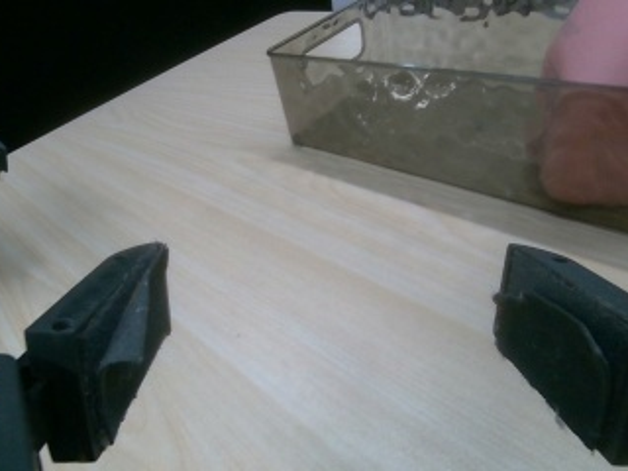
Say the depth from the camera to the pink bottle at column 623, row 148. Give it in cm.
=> 19.8
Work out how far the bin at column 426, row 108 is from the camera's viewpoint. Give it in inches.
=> 9.8
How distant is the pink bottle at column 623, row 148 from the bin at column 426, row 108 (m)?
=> 0.096
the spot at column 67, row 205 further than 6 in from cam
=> yep
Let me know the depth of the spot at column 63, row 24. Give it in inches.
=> 31.9
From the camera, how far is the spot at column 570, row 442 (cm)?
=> 16.0
